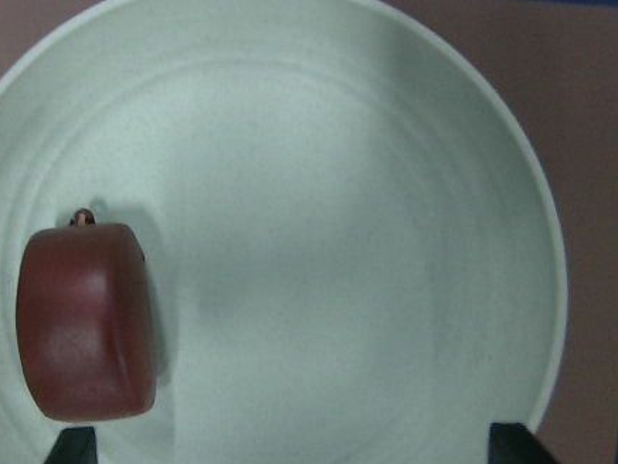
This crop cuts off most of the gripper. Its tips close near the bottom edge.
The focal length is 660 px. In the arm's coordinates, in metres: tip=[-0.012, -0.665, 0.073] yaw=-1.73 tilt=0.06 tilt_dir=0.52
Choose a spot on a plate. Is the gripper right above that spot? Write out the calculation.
Plate: at (329, 190)
Where the gripper would land: (281, 363)
Error right in the picture ≈ 0.017 m
Error up in the picture ≈ 0.059 m
Picture right, in the arm's axes = (cos(yaw), sin(yaw)) = (cos(-1.73), sin(-1.73)) = (-0.159, -0.987)
Picture up, in the arm's axes = (-sin(yaw), cos(yaw)) = (0.987, -0.159)
Move = error right × picture right + error up × picture up = 0.017 × (-0.159, -0.987) + 0.059 × (0.987, -0.159) = (0.056, -0.026) m
Target = tip + move = (-0.012, -0.665) + (0.056, -0.026) = (0.044, -0.691) m
Distance to move = √(0.056² + (-0.026)²) = 0.062 m
Lined up (within 0.02 m)? 0.062 ≥ 0.02, so no
